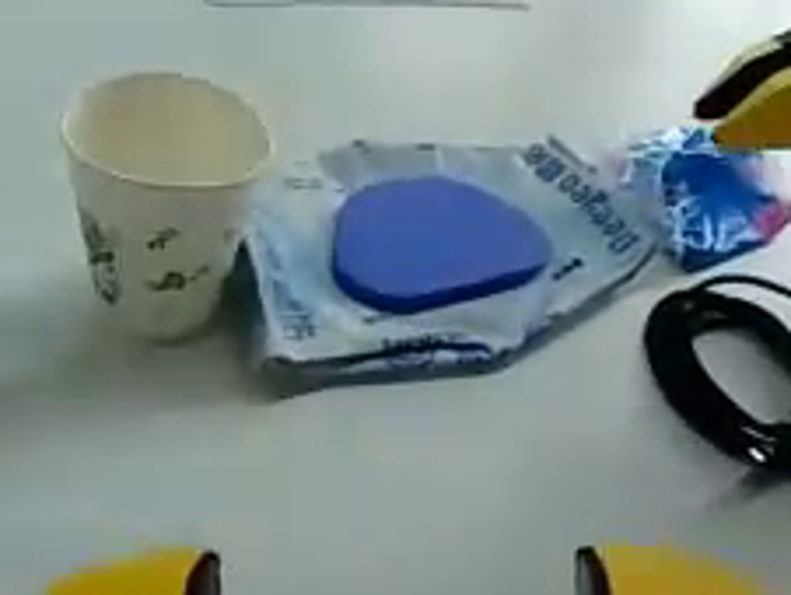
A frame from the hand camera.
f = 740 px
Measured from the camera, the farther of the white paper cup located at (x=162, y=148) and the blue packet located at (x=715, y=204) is the blue packet.
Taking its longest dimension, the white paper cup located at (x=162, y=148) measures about 0.10 meters.
